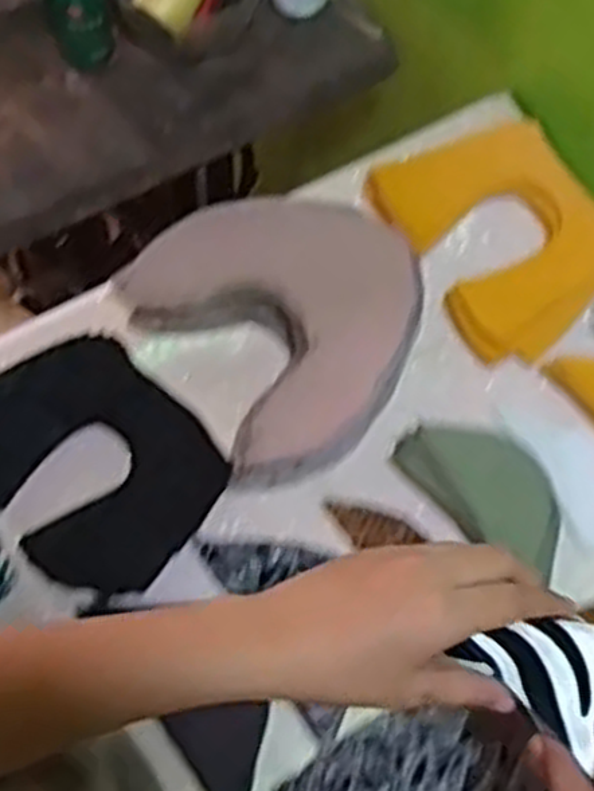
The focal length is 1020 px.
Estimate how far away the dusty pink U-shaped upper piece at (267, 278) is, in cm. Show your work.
Endpoints: (202, 209), (351, 450)
Physical size ≈ 18.6 cm
Size in the image = √((351 - 202)² + (450 - 209)²) = 283 px
Distance from the camera = focal length · physical size / size in the image = 1020 · 18.6 / 283 = 67.0 cm
